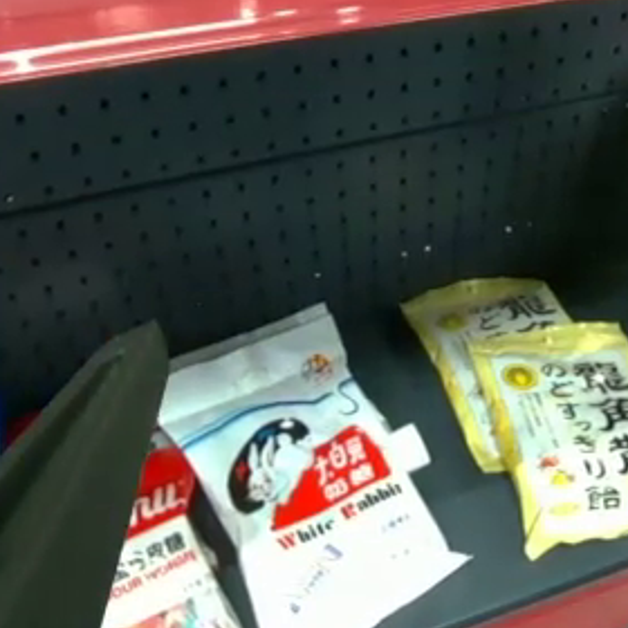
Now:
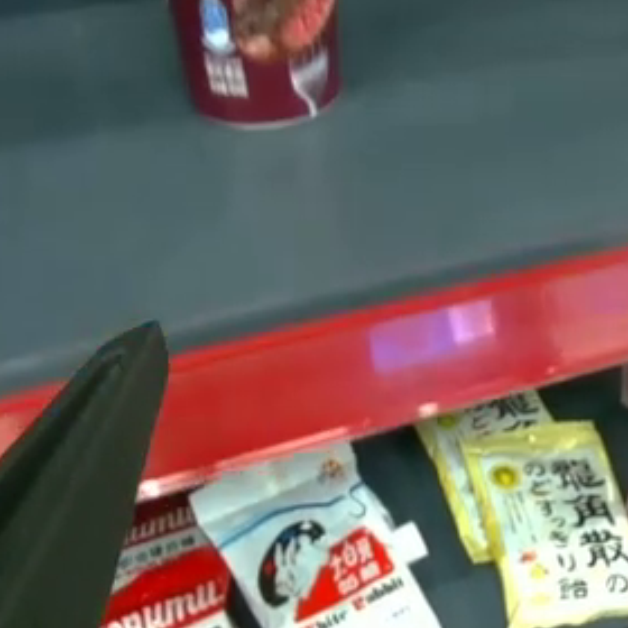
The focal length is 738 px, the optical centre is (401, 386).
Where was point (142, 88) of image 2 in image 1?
out of view
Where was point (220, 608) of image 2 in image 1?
[181, 514]
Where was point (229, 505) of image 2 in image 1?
[197, 404]
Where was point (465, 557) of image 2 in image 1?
[474, 466]
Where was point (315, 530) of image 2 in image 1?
[297, 429]
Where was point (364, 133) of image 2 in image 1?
out of view
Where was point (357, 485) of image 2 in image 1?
[348, 381]
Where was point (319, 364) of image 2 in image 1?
out of view
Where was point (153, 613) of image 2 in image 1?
hidden
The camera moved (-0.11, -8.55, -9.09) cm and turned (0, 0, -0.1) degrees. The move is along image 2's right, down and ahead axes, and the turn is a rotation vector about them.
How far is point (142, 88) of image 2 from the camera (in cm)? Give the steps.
Same point in image 1: out of view, so can't triangulate
Depth ≈ 33.4 cm
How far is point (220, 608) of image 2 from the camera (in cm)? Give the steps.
Same point in image 1: (181, 514)
Lens distortion: small
With the camera's turn undone = (181, 514) rotated by (0, 0, 0.1) degrees = (181, 514)
Parallax in y = 514 - 608 = -94 px
Pixels from centre = 514 - 386 = 128 px
Depth = (focal length × move down - pixels from centre × move ahead) / parallax = (738 × (-8.55) - 128 × (-9.09)) / (-94) = (-6309.9 - (-1163.52)) / (-94) = -5146.38 / (-94) = 54.7 cm
